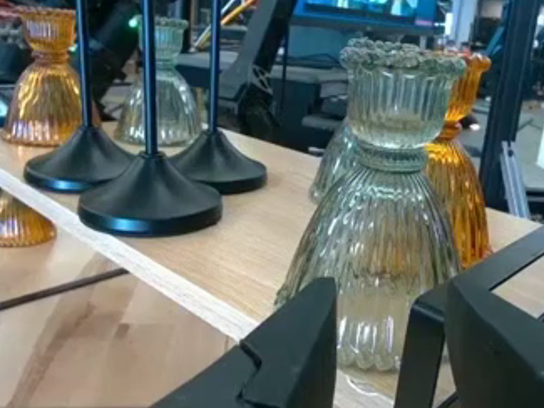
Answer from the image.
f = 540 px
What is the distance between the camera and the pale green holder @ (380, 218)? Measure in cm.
15.5
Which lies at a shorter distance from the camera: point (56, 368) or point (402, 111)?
point (402, 111)
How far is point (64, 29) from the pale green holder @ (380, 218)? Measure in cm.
34.1
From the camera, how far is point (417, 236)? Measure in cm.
15.2
